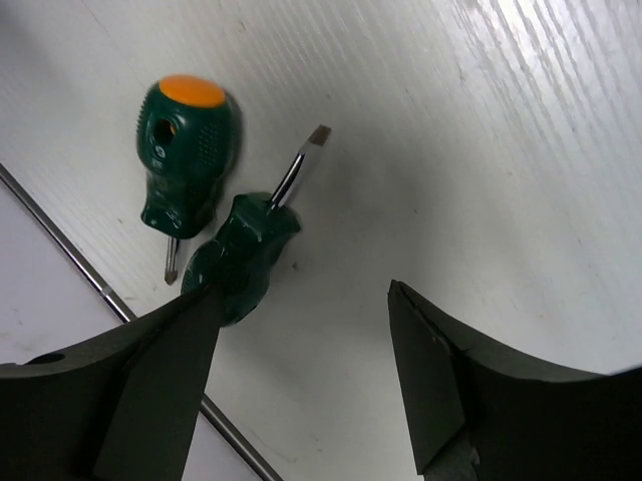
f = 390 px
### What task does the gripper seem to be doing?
Reaching to pick up a hand tool

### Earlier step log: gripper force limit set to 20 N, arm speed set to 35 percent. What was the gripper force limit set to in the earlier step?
The gripper force limit was set to 20 N.

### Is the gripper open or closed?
Open

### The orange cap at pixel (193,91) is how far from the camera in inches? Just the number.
5.1

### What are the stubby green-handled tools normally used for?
Turning screws

